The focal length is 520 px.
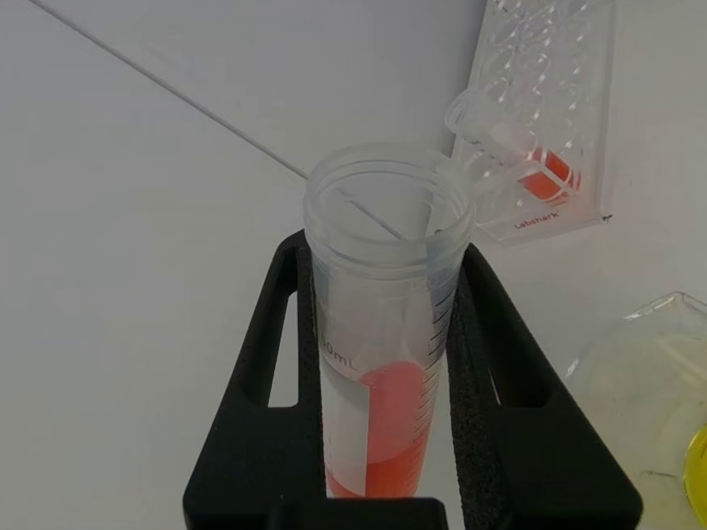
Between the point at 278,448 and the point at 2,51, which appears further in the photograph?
the point at 2,51

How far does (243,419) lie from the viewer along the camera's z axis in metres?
0.075

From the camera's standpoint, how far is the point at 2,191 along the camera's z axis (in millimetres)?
330

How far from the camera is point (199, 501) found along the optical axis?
0.064m

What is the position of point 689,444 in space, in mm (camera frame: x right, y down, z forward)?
(168, 90, 264)

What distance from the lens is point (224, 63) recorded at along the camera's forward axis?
1.417 ft

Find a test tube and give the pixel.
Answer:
(385,318)

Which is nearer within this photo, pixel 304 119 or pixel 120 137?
pixel 120 137

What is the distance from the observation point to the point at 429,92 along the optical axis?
572 millimetres

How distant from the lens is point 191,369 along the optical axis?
1.225 feet

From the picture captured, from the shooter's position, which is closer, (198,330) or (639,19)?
(198,330)

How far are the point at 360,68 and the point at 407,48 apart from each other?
0.075 m

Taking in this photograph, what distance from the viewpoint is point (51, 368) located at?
1.056 feet

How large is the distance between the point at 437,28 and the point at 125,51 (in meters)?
0.356

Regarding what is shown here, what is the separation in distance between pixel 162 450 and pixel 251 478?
32.3 centimetres

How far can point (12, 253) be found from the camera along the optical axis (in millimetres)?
328

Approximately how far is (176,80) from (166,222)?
11.8 centimetres

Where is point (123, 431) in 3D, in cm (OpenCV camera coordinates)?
(-15.3, 11.1, 33.7)
